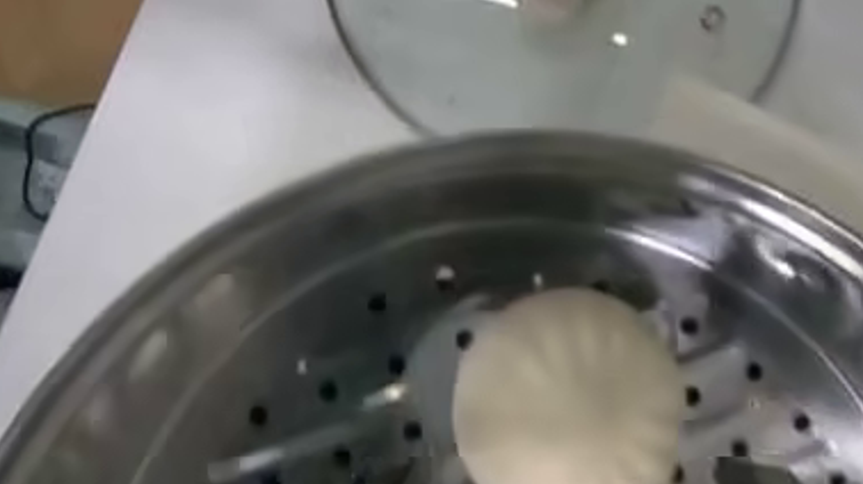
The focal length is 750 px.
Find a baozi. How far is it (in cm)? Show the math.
Position in the image: (567, 409)
Opposite edges: (453, 410), (683, 410)
Apparent span = 683 - 453 = 230 px
Actual span ~ 7.0 cm
Distance from the camera = focal length * actual span / apparent span = 750 * 7.0 / 230 = 22.8 cm
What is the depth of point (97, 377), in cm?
18.7
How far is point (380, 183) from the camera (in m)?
0.195
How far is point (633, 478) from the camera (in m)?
0.221
